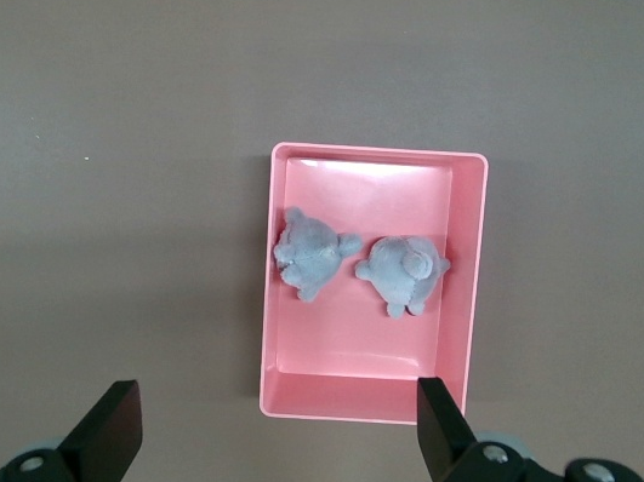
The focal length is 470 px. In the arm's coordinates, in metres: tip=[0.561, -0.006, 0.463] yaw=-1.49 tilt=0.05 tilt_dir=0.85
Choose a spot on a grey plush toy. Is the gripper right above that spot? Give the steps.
Grey plush toy: pixel (311, 251)
Spot straight below the gripper: (308, 239)
Offset right in the image ~ 0.003 m
Offset up in the image ~ -0.013 m
Image right, in the arm's axes = (cos(yaw), sin(yaw)) = (cos(-1.49), sin(-1.49)) = (0.081, -0.997)
Image up, in the arm's axes = (-sin(yaw), cos(yaw)) = (0.997, 0.081)
Move = offset right * image right + offset up * image up = 0.003 * (0.081, -0.997) + (-0.013) * (0.997, 0.081) = (-0.013, -0.004) m
Target = tip + move = (0.561, -0.006) + (-0.013, -0.004) = (0.548, -0.010) m
Distance to move = sqrt((-0.013)**2 + (-0.004)**2) = 0.014 m
Lined up (within 0.02 m)? 0.014 < 0.02, so yes
